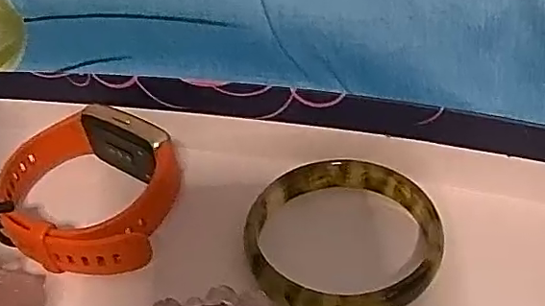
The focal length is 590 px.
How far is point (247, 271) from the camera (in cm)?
18.0
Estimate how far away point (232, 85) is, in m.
0.201
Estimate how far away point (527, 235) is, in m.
0.169
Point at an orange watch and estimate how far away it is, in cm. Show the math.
Pixel: (122, 140)
Edge pixels: (44, 266), (135, 116)
Apparent span = √((135 − 44)² + (266 − 116)²) = 175 px
Real span ≈ 6.1 cm
Distance from the camera = focal length × real span / apparent span = 590 × 6.1 / 175 = 20.6 cm
